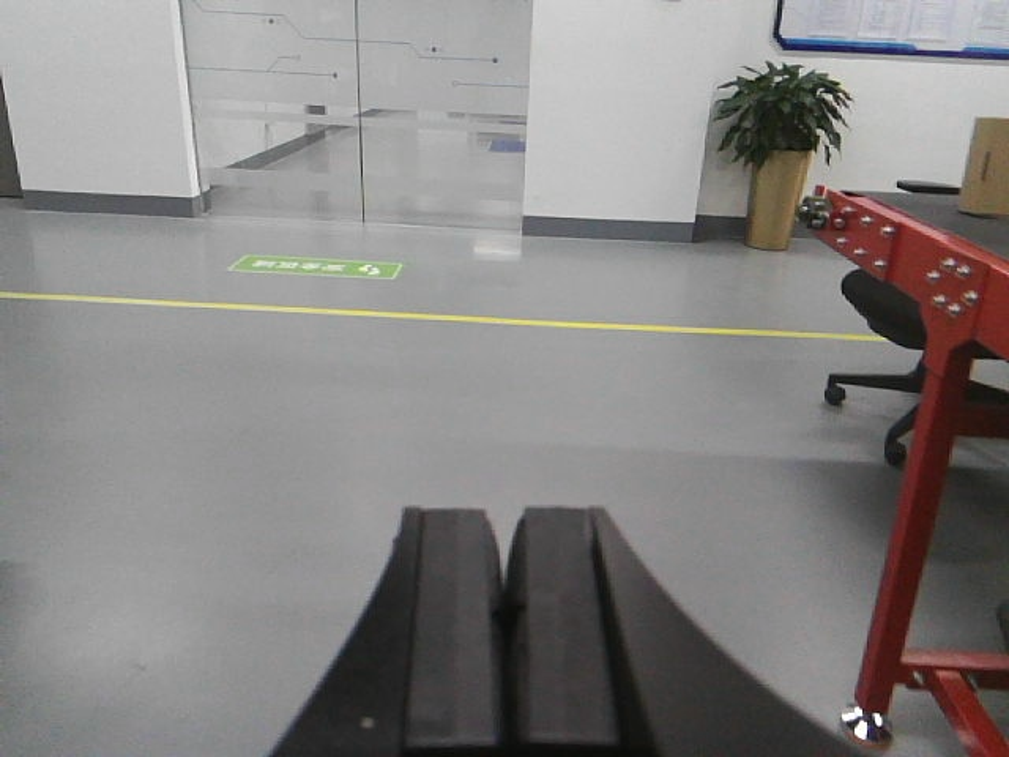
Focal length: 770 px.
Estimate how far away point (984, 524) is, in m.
1.843
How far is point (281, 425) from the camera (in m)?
2.142
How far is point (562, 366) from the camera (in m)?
2.597
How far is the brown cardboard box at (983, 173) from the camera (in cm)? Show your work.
Actual size ≈ 15.4 cm
Opposite edges: (983, 117), (983, 213)
Apparent size = 213 − 117 = 96 px
Distance from the camera = focal length × actual size ÷ apparent size = 770 × 15.4 ÷ 96 = 123.5 cm
